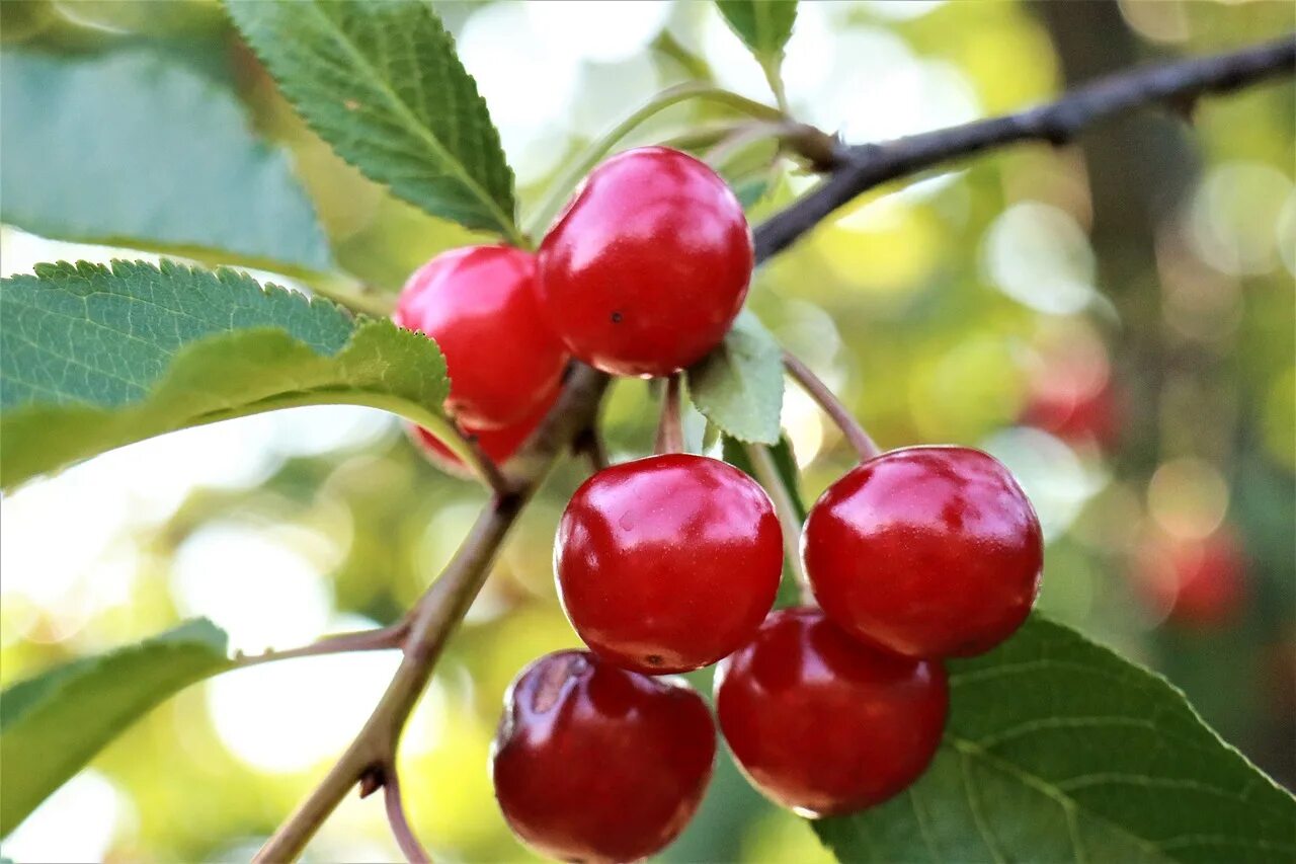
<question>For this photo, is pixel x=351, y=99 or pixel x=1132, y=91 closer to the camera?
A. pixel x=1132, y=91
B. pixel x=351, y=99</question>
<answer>B. pixel x=351, y=99</answer>
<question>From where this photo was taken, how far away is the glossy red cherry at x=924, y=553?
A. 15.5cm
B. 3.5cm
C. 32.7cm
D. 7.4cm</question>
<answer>A. 15.5cm</answer>
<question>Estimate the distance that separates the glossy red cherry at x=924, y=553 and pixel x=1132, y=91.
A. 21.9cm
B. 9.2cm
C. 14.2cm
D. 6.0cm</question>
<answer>B. 9.2cm</answer>
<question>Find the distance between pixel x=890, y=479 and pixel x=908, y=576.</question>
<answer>0.9cm</answer>
